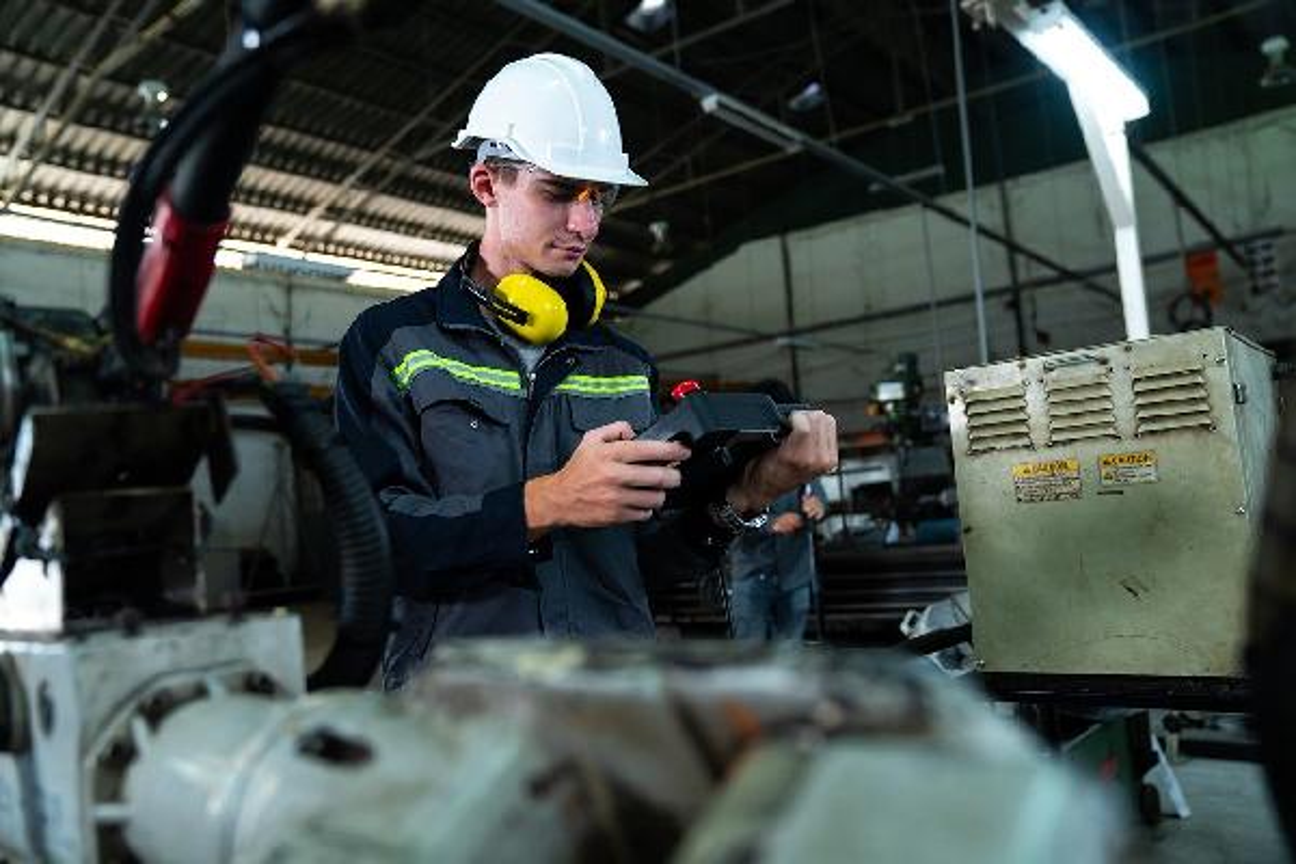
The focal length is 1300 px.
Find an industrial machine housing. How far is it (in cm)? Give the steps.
Pixel: (1115, 502)
Endpoints: (1059, 670), (1167, 338)
Apparent span = sqrt((1167 - 1059)**2 + (670 - 338)**2) = 349 px
Actual span ~ 60.8 cm
Depth = focal length * actual span / apparent span = 1300 * 60.8 / 349 = 226.5 cm
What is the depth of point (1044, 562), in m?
2.33
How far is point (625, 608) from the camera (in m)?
1.93
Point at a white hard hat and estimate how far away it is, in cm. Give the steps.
Pixel: (551, 119)
Endpoints: (482, 89), (646, 182)
Apparent span = sqrt((646 - 482)**2 + (182 - 89)**2) = 189 px
Actual span ~ 28.7 cm
Depth = focal length * actual span / apparent span = 1300 * 28.7 / 189 = 197.4 cm
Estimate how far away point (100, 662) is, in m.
1.11
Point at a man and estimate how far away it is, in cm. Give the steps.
Pixel: (532, 400)
Endpoints: (523, 63), (541, 629)
Apparent span = sqrt((541 - 523)**2 + (629 - 63)**2) = 566 px
Actual span ~ 82.1 cm
Depth = focal length * actual span / apparent span = 1300 * 82.1 / 566 = 188.6 cm
